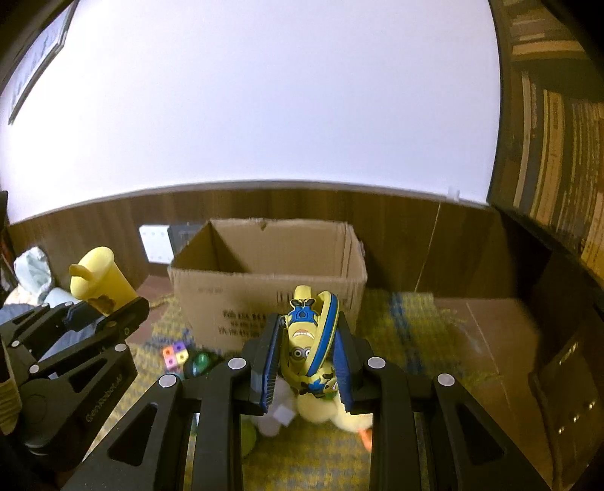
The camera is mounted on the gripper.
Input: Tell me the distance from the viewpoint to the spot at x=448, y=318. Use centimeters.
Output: roughly 38.5 centimeters
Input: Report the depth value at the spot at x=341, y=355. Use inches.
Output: roughly 3.2 inches
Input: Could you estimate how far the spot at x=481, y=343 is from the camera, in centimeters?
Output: roughly 32.7 centimeters
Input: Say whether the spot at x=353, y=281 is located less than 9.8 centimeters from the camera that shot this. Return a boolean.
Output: false
